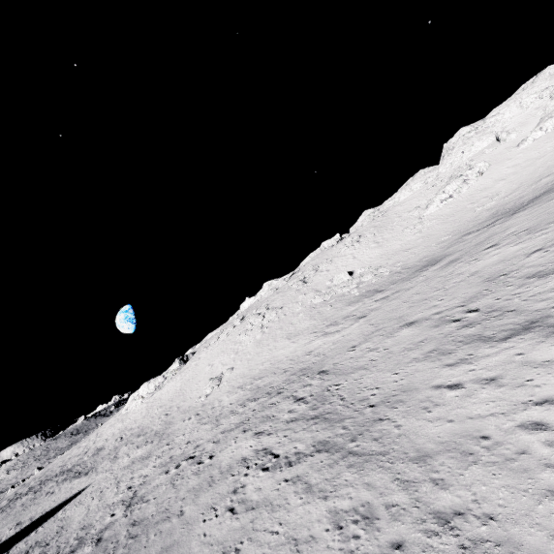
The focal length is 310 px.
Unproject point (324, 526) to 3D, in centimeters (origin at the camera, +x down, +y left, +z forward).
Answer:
(760, -146, 975)

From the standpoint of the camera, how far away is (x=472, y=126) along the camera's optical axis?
61583 millimetres

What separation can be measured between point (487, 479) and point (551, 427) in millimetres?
2339

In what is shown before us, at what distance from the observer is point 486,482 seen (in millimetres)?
8207

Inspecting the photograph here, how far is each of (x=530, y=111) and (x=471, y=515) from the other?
67.4 metres

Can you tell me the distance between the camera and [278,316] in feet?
145

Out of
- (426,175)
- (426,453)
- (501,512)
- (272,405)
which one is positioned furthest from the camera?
(426,175)

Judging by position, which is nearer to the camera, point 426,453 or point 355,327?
point 426,453

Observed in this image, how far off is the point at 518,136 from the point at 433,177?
14320 mm

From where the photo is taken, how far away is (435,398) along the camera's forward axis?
12301mm

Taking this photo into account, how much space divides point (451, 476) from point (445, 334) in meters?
8.53

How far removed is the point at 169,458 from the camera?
25163 mm

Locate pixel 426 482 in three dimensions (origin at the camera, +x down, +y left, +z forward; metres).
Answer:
(5.95, -4.33, 9.18)

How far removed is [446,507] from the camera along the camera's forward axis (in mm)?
8229

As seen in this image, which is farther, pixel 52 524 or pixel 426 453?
pixel 52 524

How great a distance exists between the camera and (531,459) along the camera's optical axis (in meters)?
8.11

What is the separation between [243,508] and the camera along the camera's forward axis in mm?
12656

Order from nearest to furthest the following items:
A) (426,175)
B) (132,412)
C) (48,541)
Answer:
(48,541)
(132,412)
(426,175)

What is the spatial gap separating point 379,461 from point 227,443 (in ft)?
39.7

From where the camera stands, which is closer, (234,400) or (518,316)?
(518,316)

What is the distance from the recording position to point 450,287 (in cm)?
2138

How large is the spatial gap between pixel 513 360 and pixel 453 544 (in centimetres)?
712

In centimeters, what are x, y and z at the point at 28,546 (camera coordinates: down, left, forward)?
(2046, 1888, 2446)
